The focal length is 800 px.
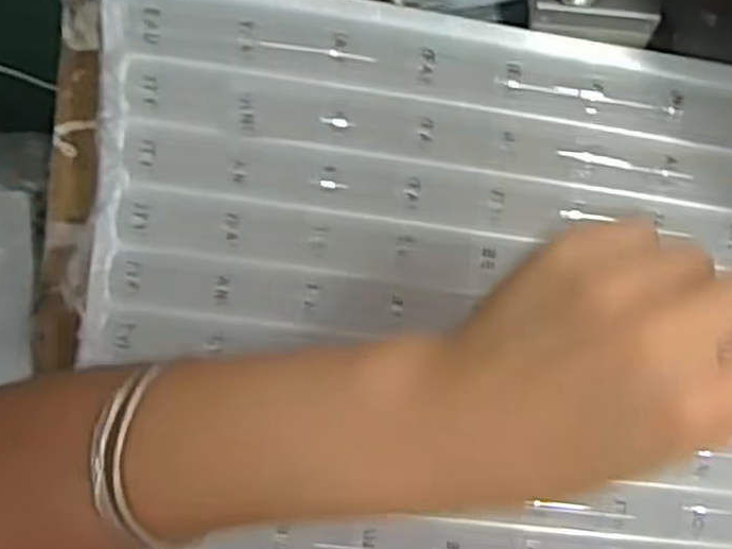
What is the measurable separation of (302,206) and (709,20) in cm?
21.5

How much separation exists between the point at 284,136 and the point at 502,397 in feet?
0.651

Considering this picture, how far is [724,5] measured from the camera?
0.384 m

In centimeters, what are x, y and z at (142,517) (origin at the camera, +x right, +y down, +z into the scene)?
(-6.0, 6.8, 23.4)

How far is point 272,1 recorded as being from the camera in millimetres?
364

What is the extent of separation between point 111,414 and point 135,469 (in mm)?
16

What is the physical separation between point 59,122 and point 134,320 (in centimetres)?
12.3

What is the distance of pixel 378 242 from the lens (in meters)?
0.369

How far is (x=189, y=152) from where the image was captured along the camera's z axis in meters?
0.371

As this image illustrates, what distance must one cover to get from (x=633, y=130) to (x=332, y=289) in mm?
154

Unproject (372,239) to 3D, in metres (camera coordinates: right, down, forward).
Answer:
(0.005, -0.015, 0.369)

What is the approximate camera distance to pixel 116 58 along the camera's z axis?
0.375m

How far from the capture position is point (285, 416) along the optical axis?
0.753 ft

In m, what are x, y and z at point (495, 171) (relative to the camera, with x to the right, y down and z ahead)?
(0.060, -0.046, 0.365)

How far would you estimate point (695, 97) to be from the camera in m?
0.354

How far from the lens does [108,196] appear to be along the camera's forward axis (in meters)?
0.383

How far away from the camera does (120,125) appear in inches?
15.00
